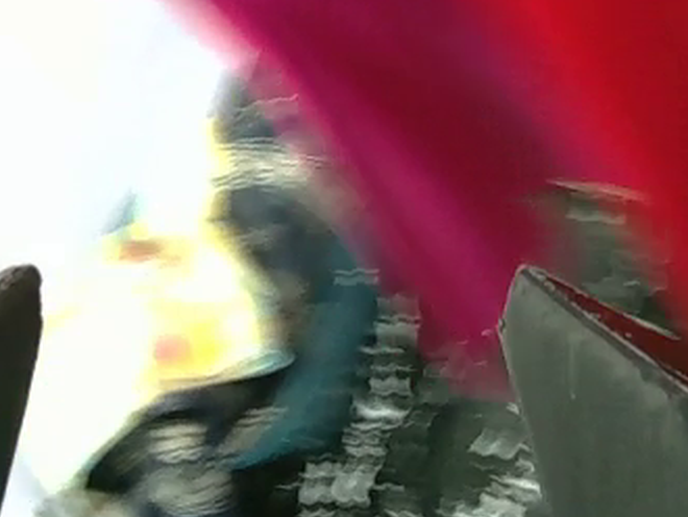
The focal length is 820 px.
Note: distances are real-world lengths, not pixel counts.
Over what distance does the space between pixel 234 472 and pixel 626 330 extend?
0.50 m

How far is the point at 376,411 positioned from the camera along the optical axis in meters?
0.61

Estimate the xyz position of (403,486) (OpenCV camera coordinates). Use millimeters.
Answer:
(39, 152, 569)

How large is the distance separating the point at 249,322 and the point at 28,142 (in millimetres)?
481

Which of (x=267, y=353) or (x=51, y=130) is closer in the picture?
(x=267, y=353)

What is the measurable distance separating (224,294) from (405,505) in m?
0.18

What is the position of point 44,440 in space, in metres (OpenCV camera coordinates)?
(-0.222, 0.135, 0.602)

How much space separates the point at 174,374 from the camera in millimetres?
506

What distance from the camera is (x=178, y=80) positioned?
100.4 centimetres

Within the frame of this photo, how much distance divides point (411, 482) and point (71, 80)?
1.993 feet

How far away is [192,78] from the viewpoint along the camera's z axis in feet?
3.34

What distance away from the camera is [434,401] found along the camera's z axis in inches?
22.80

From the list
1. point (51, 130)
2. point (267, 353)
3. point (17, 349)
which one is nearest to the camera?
point (17, 349)

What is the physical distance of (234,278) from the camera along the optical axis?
57.3cm

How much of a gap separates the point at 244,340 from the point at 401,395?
14.0 cm

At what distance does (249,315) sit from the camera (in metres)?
0.54

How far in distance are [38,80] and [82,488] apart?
51.3 cm

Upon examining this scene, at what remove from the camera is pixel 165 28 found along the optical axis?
988mm

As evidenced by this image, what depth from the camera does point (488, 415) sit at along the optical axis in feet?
1.79

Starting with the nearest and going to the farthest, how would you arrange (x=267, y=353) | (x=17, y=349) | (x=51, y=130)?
(x=17, y=349), (x=267, y=353), (x=51, y=130)

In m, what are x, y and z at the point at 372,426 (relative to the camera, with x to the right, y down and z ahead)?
(0.019, 0.120, 0.610)

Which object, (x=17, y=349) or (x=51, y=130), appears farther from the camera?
(x=51, y=130)
